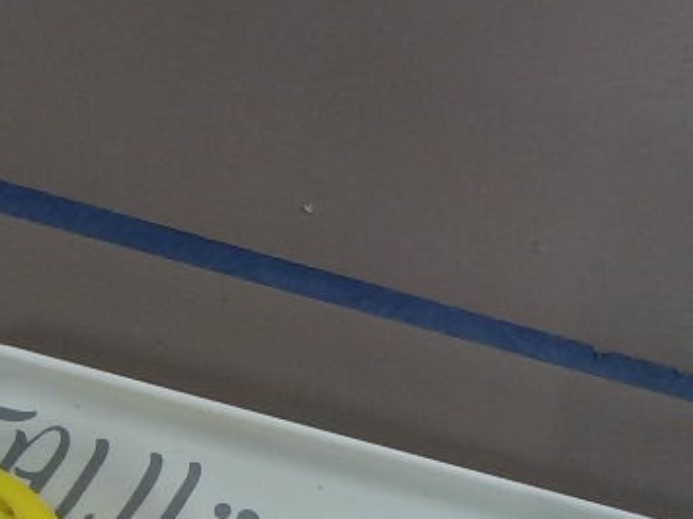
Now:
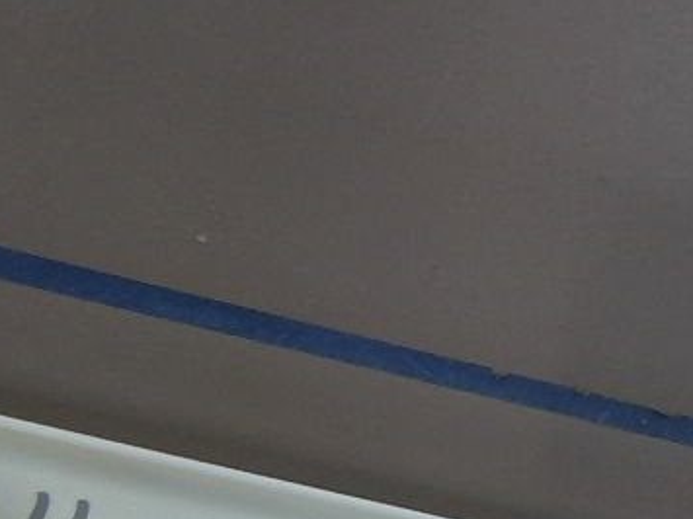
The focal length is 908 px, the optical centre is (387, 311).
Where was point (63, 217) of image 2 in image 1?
[178, 183]
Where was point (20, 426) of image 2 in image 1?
[137, 386]
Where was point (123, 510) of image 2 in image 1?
[234, 473]
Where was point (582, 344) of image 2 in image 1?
[683, 322]
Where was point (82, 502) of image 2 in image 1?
[195, 464]
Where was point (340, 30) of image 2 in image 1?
[448, 5]
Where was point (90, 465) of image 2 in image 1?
[203, 428]
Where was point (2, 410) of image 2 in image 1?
[117, 372]
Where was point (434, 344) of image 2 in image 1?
[537, 318]
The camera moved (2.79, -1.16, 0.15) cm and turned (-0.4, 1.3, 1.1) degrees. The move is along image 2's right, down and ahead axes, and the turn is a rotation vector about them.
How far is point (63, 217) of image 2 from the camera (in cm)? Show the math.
In image 1: (178, 183)
Lens distortion: small
With the camera's turn undone = (178, 183) rotated by (0.4, -1.3, -1.1) degrees = (153, 180)
Disparity in x = 153 - 63 = 90 px
Pixels from centre = 153 - 387 = -234 px
Depth = (focal length * move right - pixels from centre * move ahead) / disparity = (908 * 2.79 - (-234) * 0.15) / 90 = (2533.32 - (-35.1)) / 90 = 2568.42 / 90 = 28.5 cm
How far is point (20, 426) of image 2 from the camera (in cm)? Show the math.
In image 1: (137, 386)
Lens distortion: small
With the camera's turn undone = (137, 386) rotated by (0.4, -1.3, -1.1) degrees = (116, 385)
Disparity in x = 116 - 20 = 96 px
Pixels from centre = 116 - 387 = -271 px
Depth = (focal length * move right - pixels from centre * move ahead) / disparity = (908 * 2.79 - (-271) * 0.15) / 96 = (2533.32 - (-40.65)) / 96 = 2573.97 / 96 = 26.8 cm
